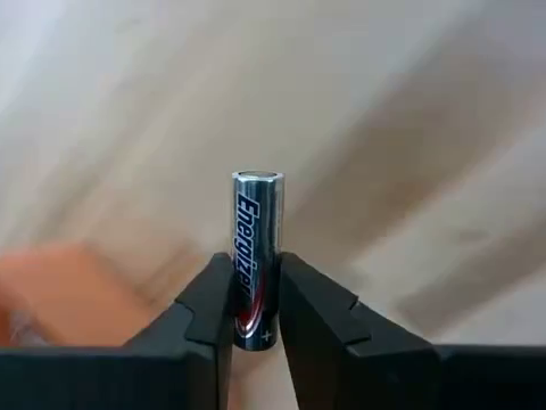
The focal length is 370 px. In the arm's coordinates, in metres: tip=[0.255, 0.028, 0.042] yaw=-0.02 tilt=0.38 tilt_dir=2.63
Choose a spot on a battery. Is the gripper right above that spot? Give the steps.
Battery: at (257, 244)
Where the gripper would land: (260, 272)
Error right in the image ~ 0.004 m
Error up in the image ~ 0.013 m
Image right, in the arm's axes = (cos(yaw), sin(yaw)) = (cos(-0.02), sin(-0.02)) = (1.000, -0.020)
Image up, in the arm's axes = (-sin(yaw), cos(yaw)) = (0.020, 1.000)
Move = error right * image right + error up * image up = 0.004 * (1.000, -0.020) + 0.013 * (0.020, 1.000) = (0.004, 0.013) m
Target = tip + move = (0.255, 0.028) + (0.004, 0.013) = (0.259, 0.041) m
Distance to move = sqrt(0.004**2 + 0.013**2) = 0.014 m
Lined up (within 0.02 m)? 0.014 < 0.02, so yes
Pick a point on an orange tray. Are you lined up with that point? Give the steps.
Orange tray: at (29, 295)
Where the gripper would land: (260, 272)
Error right in the image ~ -0.097 m
Error up in the image ~ -0.023 m
Image right, in the arm's axes = (cos(yaw), sin(yaw)) = (cos(-0.02), sin(-0.02)) = (1.000, -0.020)
Image up, in the arm's axes = (-sin(yaw), cos(yaw)) = (0.020, 1.000)
Move = error right * image right + error up * image up = -0.097 * (1.000, -0.020) + (-0.023) * (0.020, 1.000) = (-0.097, -0.021) m
Target = tip + move = (0.255, 0.028) + (-0.097, -0.021) = (0.158, 0.007) m
Distance to move = sqrt((-0.097)**2 + (-0.021)**2) = 0.099 m
Lined up (within 0.02 m)? 0.099 >= 0.02, so no
